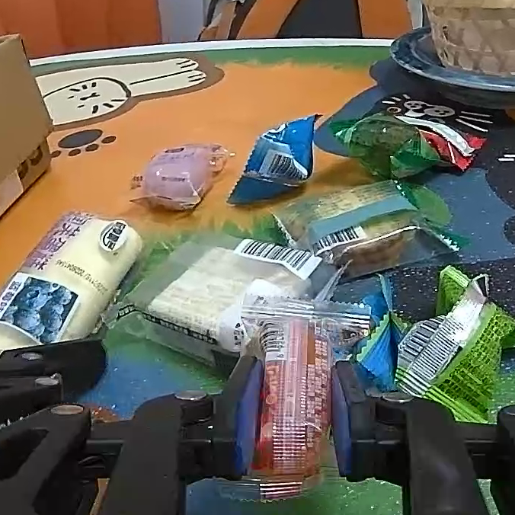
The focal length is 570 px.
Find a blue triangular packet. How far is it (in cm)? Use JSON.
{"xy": [273, 161], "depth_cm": 30.0}
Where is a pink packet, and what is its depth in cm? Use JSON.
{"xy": [179, 173], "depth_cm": 30.8}
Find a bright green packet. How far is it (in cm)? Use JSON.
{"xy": [461, 349], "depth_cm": 18.4}
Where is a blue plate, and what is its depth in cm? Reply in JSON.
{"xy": [430, 66], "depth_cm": 38.4}
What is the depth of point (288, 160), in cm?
30.3
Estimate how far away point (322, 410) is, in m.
0.127
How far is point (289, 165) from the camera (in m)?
0.305
